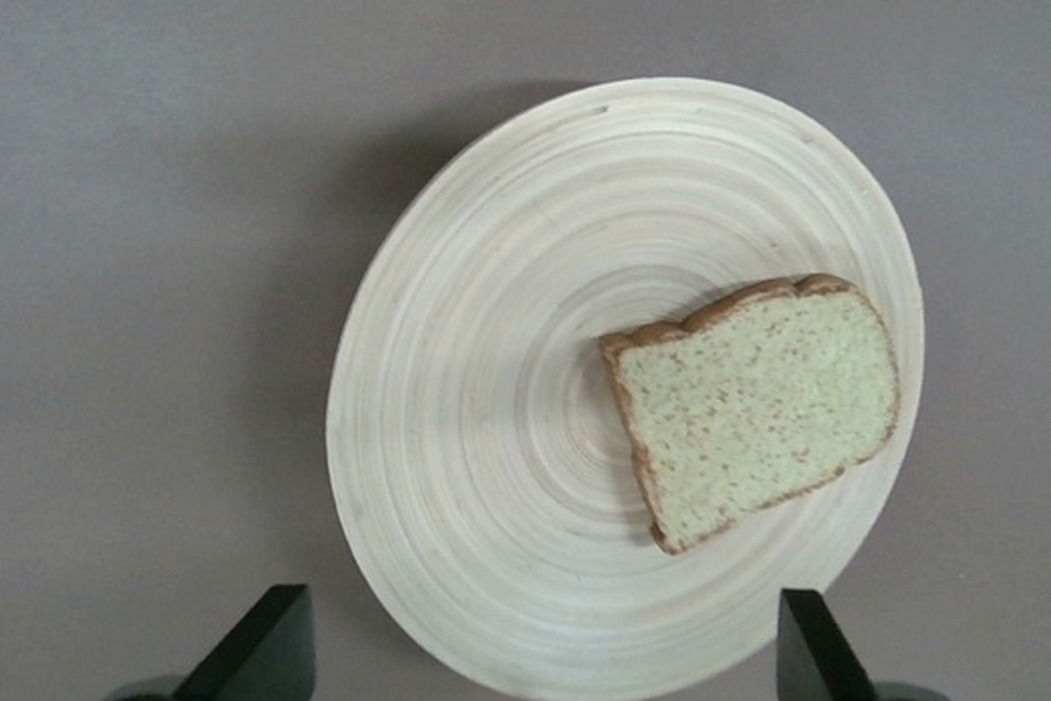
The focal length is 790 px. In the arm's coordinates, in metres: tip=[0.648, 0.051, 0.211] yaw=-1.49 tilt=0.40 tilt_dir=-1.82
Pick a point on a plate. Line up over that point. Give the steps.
Plate: pixel (526, 451)
Going straight down, the gripper lands at: (406, 398)
Offset right in the picture ≈ 0.058 m
Offset up in the picture ≈ -0.040 m
Picture right, in the arm's axes = (cos(yaw), sin(yaw)) = (cos(-1.49), sin(-1.49)) = (0.081, -0.997)
Picture up, in the arm's axes = (-sin(yaw), cos(yaw)) = (0.997, 0.081)
Move = offset right · picture right + offset up · picture up = 0.058 · (0.081, -0.997) + (-0.040) · (0.997, 0.081) = (-0.035, -0.061) m
Target = tip + move = (0.648, 0.051) + (-0.035, -0.061) = (0.613, -0.010) m
Distance to move = √((-0.035)² + (-0.061)²) = 0.070 m
Already lined up (within 0.02 m)? 0.070 ≥ 0.02, so no
